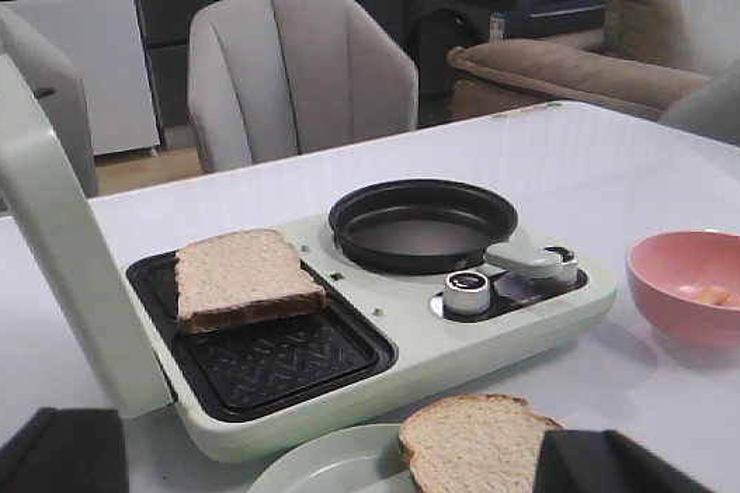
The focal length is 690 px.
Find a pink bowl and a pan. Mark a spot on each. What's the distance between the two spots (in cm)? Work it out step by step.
Pink bowl: at (673, 266), depth ≈ 59.2 cm
Pan: at (420, 225), depth ≈ 64.2 cm
Offset across the image ≈ 21.3 cm
Depth offset = 64.2 - 59.2 = 5.0 cm
Total distance = √(offset across the image² + depth offset²) = √(21.3² + 5.0²) = 21.9 cm
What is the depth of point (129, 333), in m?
0.341
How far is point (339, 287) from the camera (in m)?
0.540
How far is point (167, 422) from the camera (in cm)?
49.7
